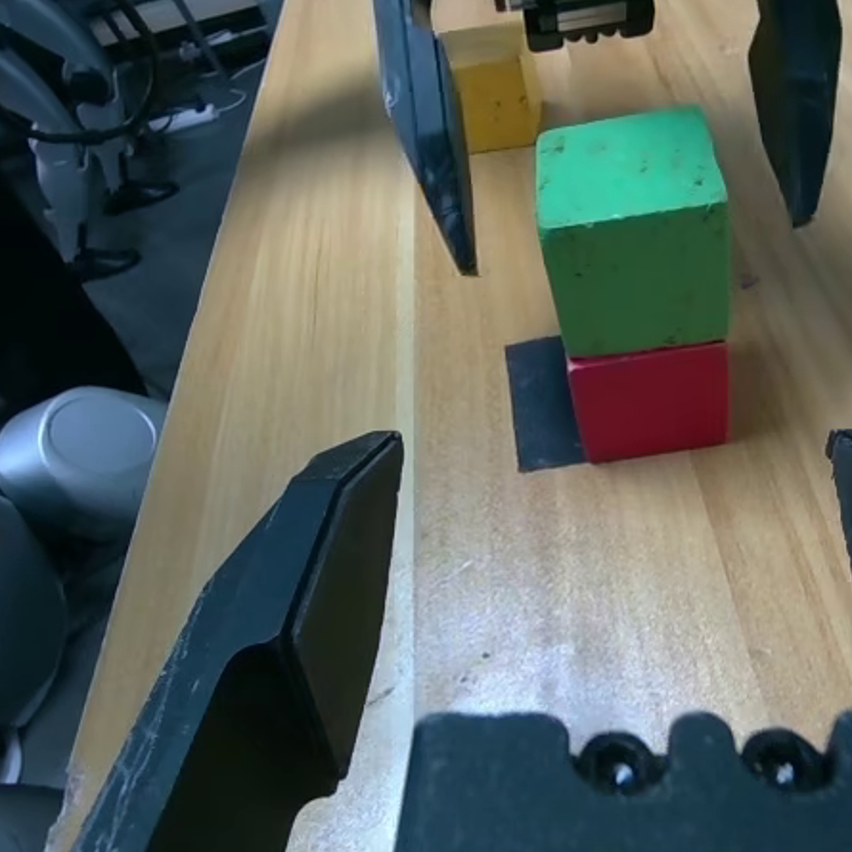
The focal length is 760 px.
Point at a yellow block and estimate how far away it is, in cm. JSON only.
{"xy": [491, 75], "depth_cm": 29.8}
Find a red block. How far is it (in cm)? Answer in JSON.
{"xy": [655, 401], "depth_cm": 18.3}
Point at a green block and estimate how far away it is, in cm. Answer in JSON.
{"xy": [659, 242], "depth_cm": 14.8}
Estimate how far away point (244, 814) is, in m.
0.07
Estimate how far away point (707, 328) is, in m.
0.16
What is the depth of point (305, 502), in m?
0.09
